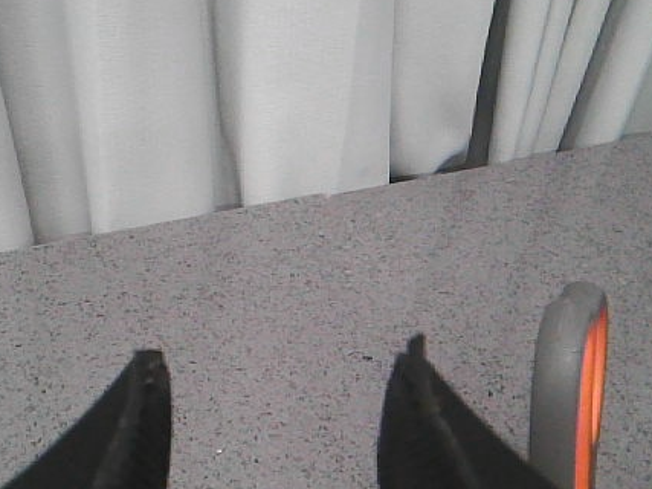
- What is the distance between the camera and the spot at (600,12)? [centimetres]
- ~64.8 centimeters
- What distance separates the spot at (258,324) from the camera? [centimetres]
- ~47.8 centimeters
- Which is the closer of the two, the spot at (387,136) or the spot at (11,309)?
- the spot at (11,309)
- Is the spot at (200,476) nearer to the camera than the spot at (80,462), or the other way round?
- the spot at (80,462)
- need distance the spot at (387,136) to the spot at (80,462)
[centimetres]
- ~53.7 centimeters
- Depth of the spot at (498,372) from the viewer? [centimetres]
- ~47.5 centimeters
